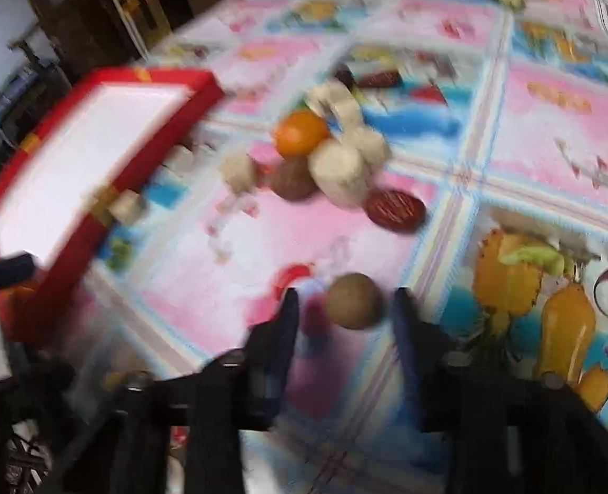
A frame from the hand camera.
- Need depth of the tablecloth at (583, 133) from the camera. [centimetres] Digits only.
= 14.2
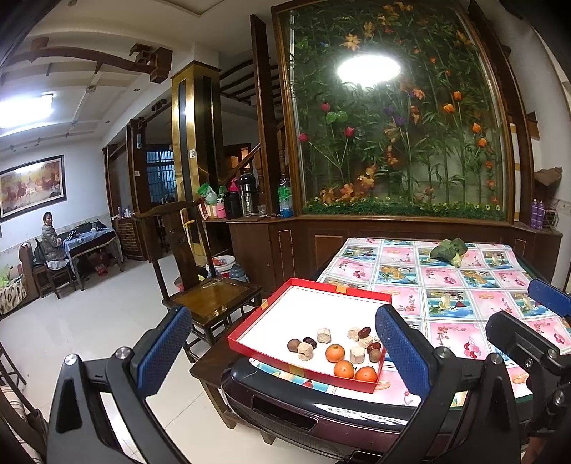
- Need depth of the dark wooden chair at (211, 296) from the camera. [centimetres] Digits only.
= 111.4
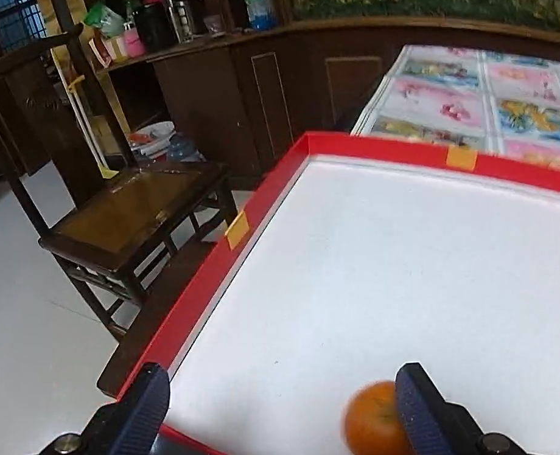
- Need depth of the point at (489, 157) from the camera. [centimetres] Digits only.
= 26.7
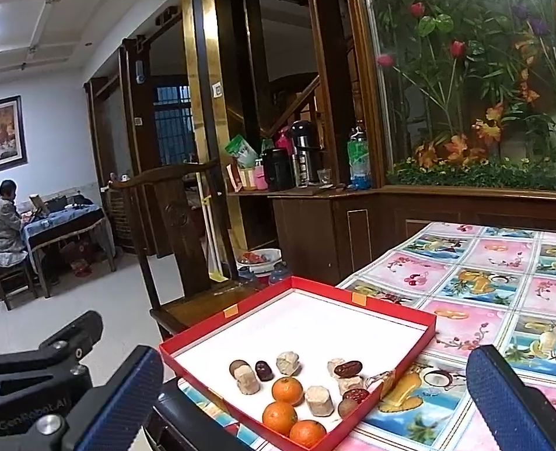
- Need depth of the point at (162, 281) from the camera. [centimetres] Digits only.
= 305.8
